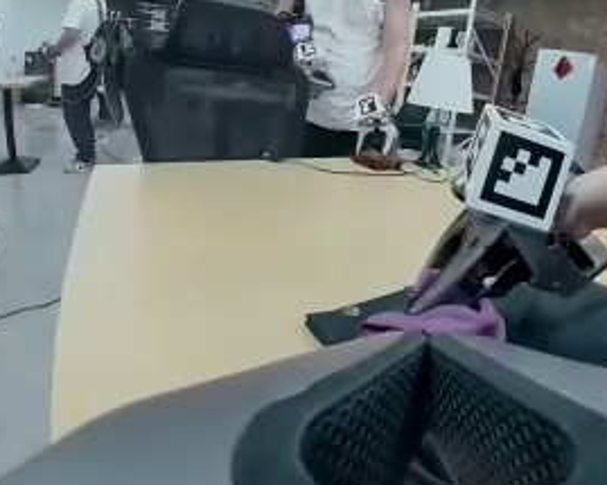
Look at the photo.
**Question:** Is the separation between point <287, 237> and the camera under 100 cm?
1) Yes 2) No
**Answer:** 1) Yes

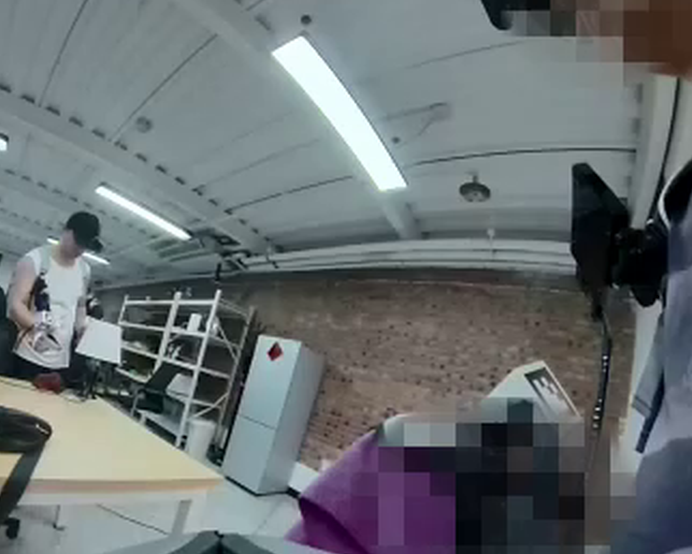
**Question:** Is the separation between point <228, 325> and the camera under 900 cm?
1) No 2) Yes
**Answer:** 2) Yes

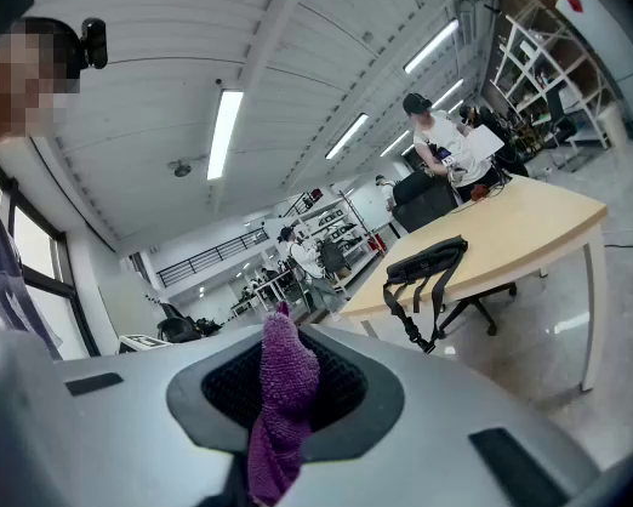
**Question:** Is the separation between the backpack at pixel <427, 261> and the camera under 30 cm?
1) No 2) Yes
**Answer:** 1) No

